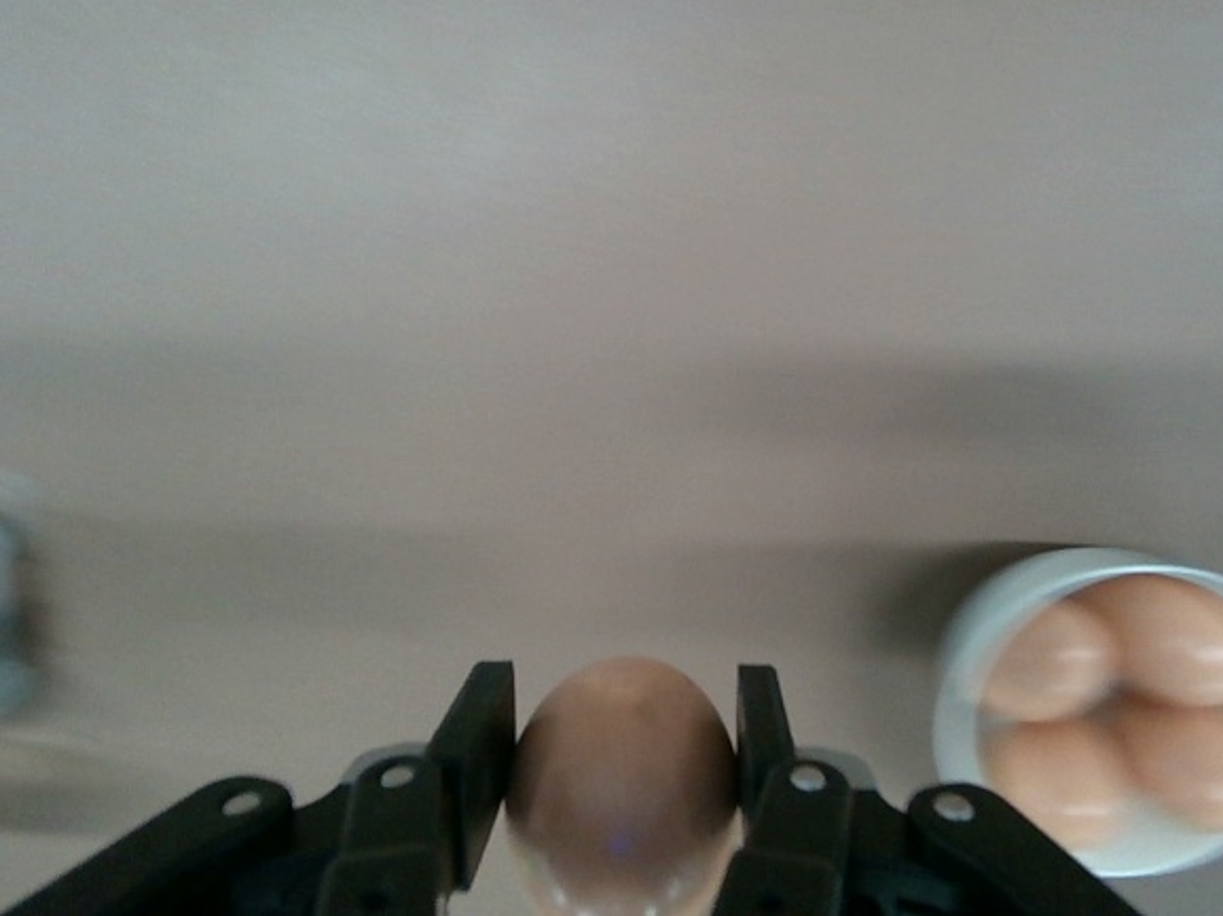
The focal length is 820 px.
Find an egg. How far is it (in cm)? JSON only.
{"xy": [1061, 663], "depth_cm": 27.5}
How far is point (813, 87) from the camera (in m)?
0.286
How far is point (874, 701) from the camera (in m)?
0.332
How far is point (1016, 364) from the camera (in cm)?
30.2
